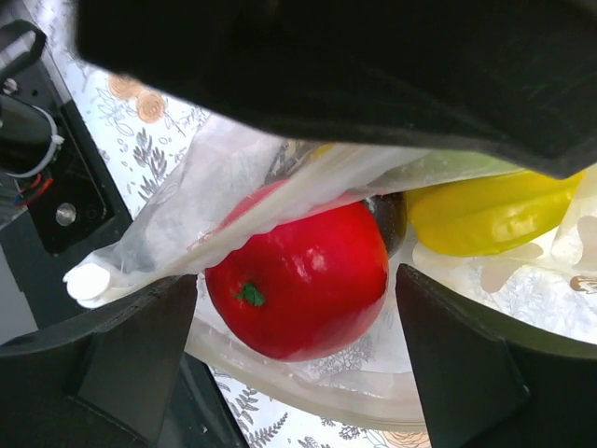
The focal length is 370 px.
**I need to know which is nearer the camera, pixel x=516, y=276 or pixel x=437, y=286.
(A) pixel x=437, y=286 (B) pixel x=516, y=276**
(A)

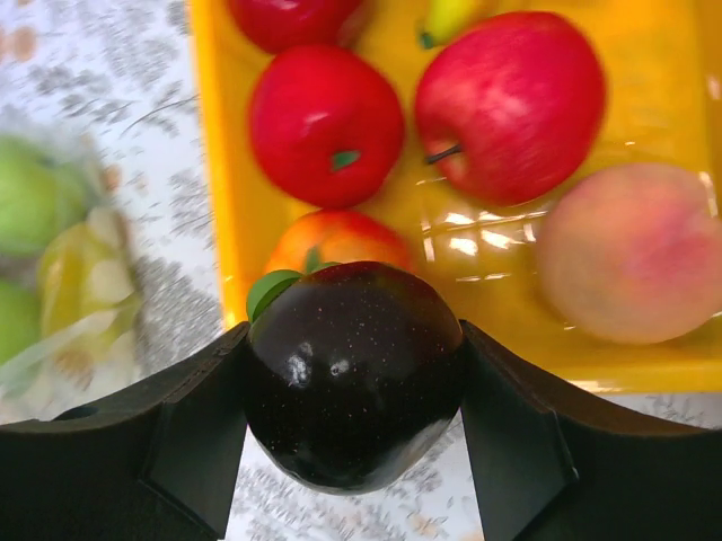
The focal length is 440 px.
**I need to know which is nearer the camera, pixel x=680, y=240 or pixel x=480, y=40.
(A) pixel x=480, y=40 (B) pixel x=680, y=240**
(B)

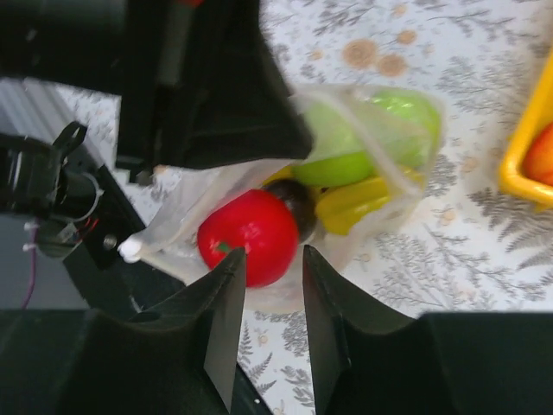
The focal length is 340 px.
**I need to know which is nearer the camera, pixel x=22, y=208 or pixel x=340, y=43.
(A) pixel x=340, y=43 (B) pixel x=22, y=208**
(B)

